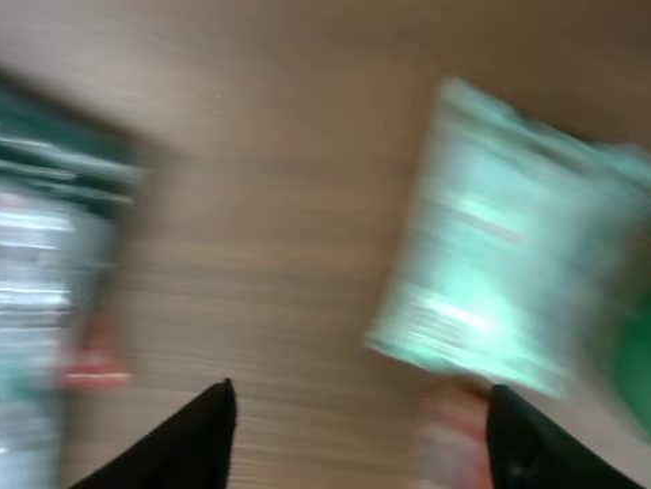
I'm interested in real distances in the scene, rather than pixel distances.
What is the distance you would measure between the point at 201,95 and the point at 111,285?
0.410ft

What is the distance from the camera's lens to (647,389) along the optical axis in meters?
0.212

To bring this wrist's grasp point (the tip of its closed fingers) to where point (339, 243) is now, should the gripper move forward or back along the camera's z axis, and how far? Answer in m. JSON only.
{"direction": "forward", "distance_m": 0.133}

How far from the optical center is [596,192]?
0.192m

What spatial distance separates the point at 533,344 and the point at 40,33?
0.973 ft

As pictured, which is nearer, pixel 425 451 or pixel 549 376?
pixel 549 376

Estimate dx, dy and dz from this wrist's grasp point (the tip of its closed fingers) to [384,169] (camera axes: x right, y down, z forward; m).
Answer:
(0.021, -0.071, 0.116)

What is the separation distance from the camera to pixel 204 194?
0.237 metres

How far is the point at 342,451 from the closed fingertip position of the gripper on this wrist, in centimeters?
19.3

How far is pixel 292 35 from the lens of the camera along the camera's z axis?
20.3 centimetres

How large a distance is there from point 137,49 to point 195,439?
0.207 meters

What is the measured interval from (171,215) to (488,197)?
166mm

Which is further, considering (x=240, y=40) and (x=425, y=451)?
(x=425, y=451)

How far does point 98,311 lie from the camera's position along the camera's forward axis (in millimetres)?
275

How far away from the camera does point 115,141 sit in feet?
0.785

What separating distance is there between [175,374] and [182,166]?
12.8 cm

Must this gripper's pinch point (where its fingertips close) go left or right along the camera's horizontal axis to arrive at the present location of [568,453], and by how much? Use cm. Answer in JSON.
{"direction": "right", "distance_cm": 2.8}

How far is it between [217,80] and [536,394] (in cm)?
23.1

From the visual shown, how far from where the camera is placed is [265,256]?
0.239 m

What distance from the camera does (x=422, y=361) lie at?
0.774 ft

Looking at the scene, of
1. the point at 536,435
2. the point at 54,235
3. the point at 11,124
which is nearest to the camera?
the point at 536,435

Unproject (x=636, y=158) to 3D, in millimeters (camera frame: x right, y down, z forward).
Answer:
(139, -38, 184)

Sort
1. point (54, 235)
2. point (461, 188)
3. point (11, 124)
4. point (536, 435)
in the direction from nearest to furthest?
point (536, 435) → point (461, 188) → point (11, 124) → point (54, 235)

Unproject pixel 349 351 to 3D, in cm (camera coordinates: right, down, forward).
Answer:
(1.4, 5.9, 24.4)

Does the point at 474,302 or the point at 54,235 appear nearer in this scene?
the point at 474,302

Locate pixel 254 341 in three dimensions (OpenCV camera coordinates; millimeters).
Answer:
(-40, 56, 256)

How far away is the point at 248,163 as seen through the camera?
0.226 m
